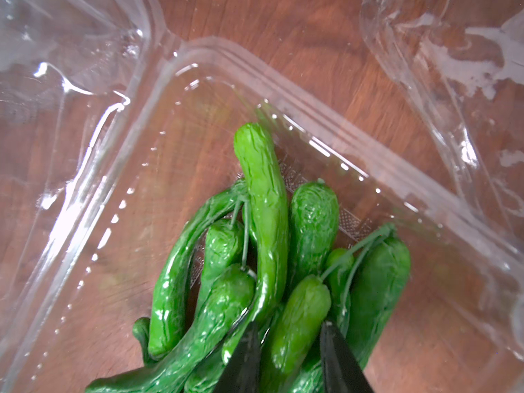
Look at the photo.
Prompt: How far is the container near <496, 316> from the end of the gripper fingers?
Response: around 9.2 cm

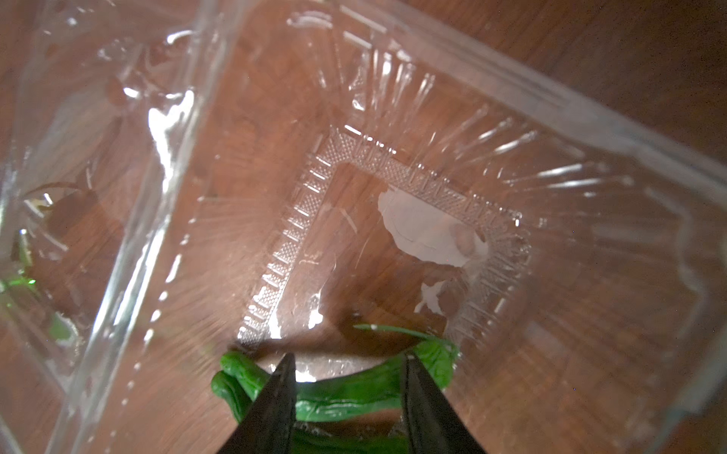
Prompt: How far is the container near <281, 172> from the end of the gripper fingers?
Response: around 7.9 cm

